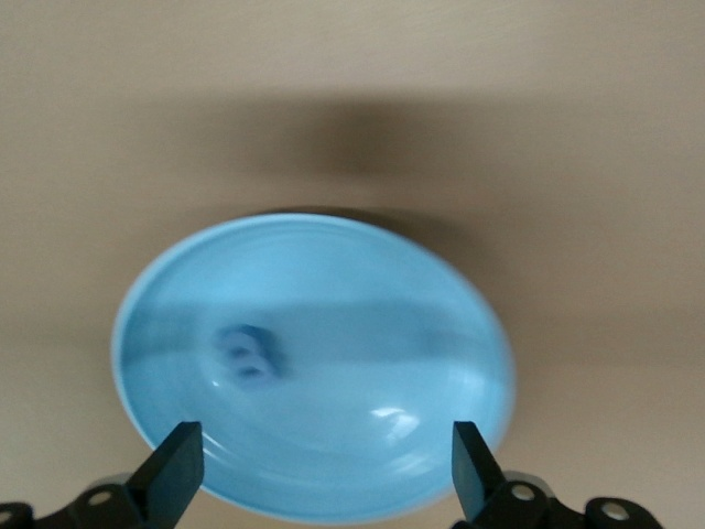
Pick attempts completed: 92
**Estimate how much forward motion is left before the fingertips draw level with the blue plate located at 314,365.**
Approx. 6.8 cm.

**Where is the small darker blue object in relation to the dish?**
The small darker blue object is in the light blue dish.

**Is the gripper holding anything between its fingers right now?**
No, the gripper's fingers are open with nothing gripped between them.

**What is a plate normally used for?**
Serving or holding food.

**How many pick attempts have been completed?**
92 pick attempts

